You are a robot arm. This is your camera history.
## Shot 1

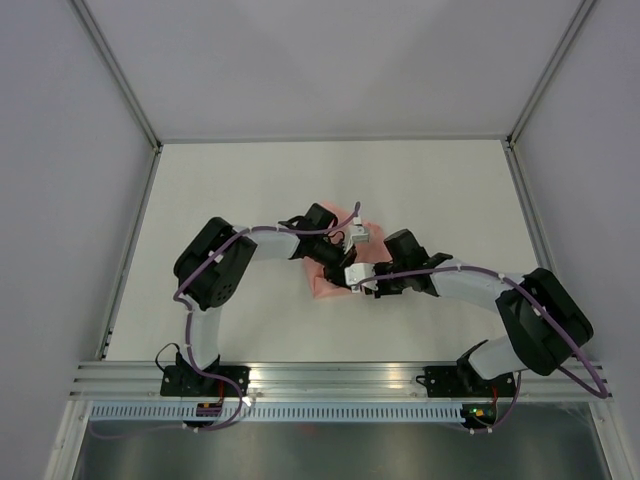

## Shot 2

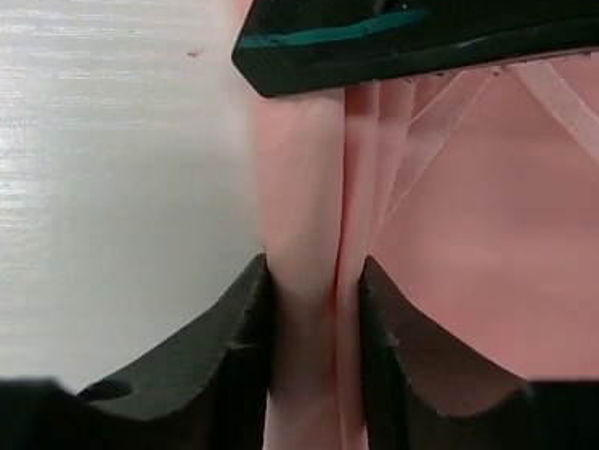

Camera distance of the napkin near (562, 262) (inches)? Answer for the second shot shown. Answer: 6.8
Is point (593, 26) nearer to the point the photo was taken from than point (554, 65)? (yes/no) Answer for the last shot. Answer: yes
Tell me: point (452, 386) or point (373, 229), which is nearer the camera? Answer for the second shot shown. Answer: point (452, 386)
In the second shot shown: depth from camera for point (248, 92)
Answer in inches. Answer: 5.5
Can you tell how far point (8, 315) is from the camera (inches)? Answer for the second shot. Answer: 5.5
